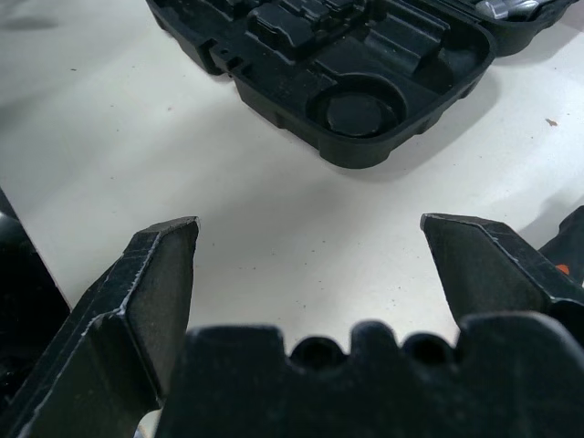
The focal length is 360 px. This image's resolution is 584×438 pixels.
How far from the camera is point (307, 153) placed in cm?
22.9

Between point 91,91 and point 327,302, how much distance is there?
0.773 feet

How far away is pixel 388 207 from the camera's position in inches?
8.17

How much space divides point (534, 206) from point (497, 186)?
0.87 inches

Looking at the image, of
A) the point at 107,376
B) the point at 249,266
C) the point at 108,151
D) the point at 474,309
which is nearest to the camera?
the point at 107,376

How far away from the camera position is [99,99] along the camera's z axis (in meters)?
0.266

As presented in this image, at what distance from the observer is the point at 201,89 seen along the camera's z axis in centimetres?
26.4

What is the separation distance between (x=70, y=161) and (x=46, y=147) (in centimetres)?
2.5

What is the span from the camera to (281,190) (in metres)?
0.217

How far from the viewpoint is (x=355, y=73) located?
0.775 feet

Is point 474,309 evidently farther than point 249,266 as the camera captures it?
No

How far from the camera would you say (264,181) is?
22.1 cm

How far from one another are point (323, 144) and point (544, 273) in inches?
6.43

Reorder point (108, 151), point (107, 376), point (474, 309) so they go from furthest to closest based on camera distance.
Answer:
point (108, 151) > point (474, 309) > point (107, 376)

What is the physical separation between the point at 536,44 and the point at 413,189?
0.560 feet

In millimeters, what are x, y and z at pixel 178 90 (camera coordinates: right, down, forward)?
(-80, -94, 266)

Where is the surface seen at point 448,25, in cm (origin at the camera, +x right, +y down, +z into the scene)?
(11.3, -13.5, 24.9)

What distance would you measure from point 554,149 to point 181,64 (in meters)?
0.268

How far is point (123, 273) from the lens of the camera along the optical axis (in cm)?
6.4

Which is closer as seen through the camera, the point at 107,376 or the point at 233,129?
the point at 107,376

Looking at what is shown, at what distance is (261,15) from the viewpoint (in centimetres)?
26.6

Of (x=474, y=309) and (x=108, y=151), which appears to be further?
(x=108, y=151)

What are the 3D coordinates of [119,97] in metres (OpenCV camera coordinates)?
(-0.125, -0.090, 0.266)
